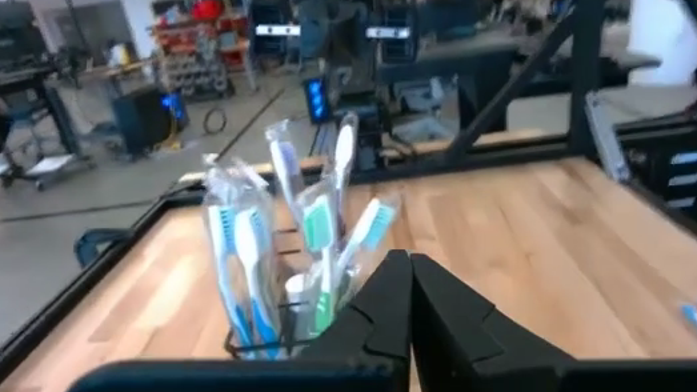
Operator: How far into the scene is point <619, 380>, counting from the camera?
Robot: Estimated at 3.4 cm.
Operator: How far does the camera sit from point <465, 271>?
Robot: 49.4 cm, roughly.
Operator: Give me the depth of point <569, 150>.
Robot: About 71.5 cm.
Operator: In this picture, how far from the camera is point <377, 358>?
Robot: About 5.7 cm from the camera.
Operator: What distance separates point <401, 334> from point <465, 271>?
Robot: Somewhere around 45.2 cm.
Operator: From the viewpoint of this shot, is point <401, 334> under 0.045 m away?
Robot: no
